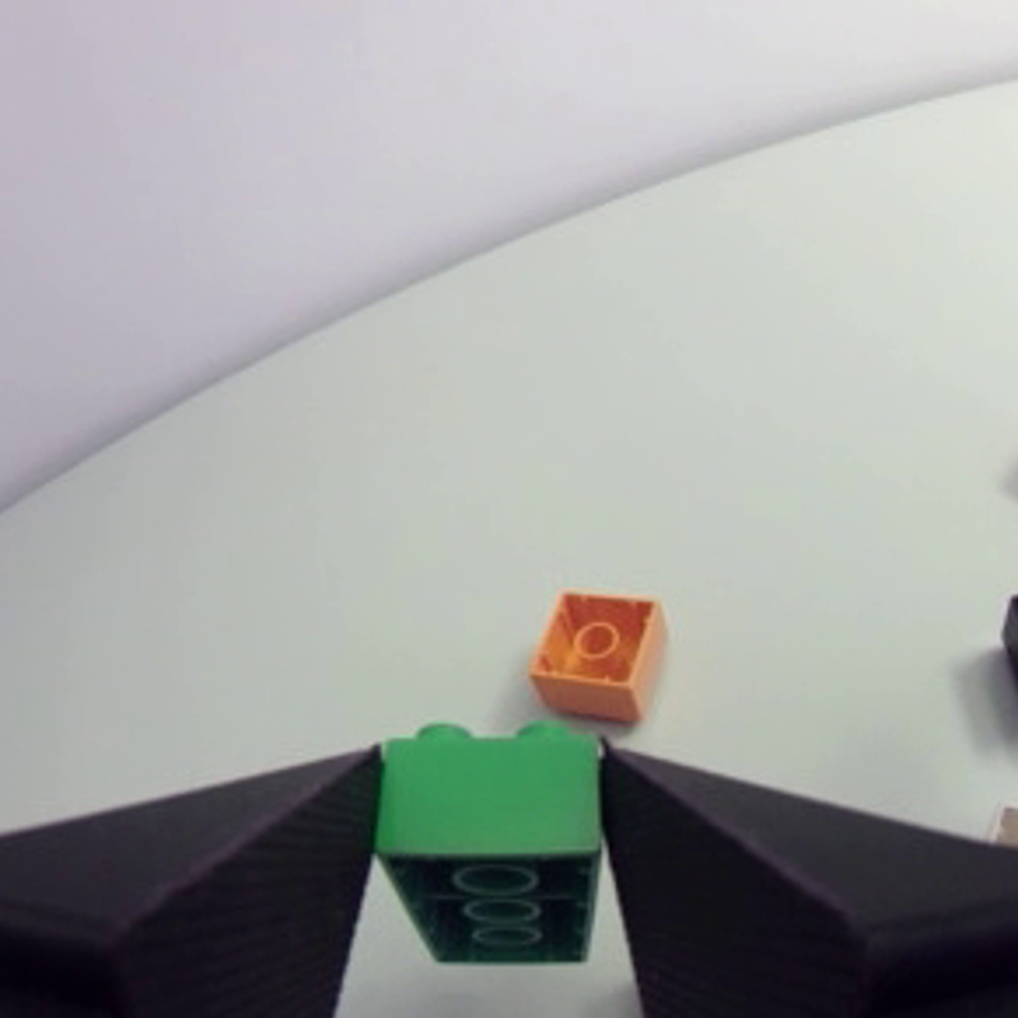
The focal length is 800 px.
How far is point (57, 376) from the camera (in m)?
0.48
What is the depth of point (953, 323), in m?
0.30
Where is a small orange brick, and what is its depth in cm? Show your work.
Position in the image: (596, 666)
Endpoints: (538, 646), (660, 664)
Size in pixels = √((660 - 538)² + (664 - 646)²) = 123 px
Physical size ≈ 3.7 cm
Depth = focal length × physical size / size in pixels = 800 × 3.7 / 123 = 24.1 cm
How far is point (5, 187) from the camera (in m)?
0.39
